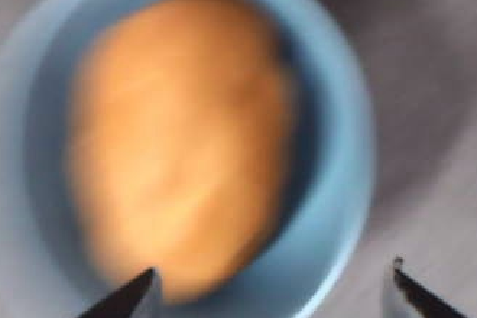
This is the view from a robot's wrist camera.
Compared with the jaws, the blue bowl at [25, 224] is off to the left.
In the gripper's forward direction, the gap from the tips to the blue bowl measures 75mm.
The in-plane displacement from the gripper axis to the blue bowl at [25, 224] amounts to 82mm to the left and 25mm down.
